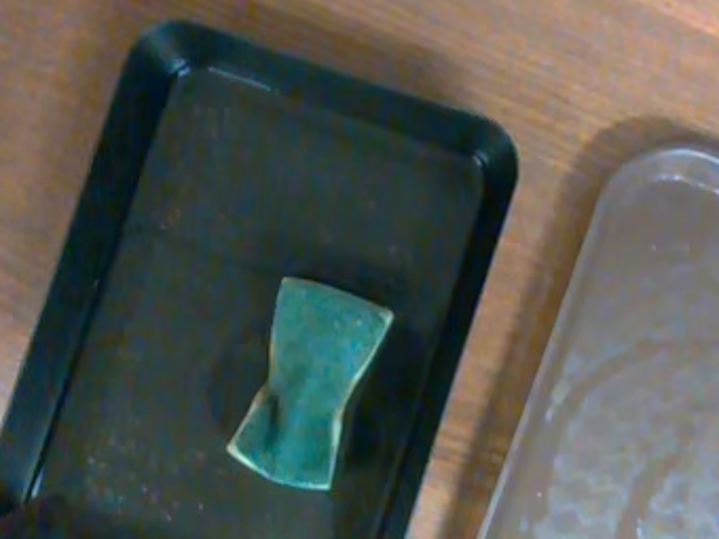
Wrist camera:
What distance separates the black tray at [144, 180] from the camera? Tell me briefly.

36.1 centimeters or so.

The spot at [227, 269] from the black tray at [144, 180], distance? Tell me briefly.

Somewhere around 6.1 centimeters.

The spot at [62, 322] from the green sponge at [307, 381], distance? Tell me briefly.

Approximately 12.2 centimeters.

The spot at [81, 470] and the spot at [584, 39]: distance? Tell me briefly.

Around 34.4 centimeters, point to point.

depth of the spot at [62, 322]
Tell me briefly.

Somewhere near 34.1 centimeters.

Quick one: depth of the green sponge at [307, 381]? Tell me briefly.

Looks like 32.3 centimeters.

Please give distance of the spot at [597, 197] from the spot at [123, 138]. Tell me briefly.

About 24.1 centimeters.

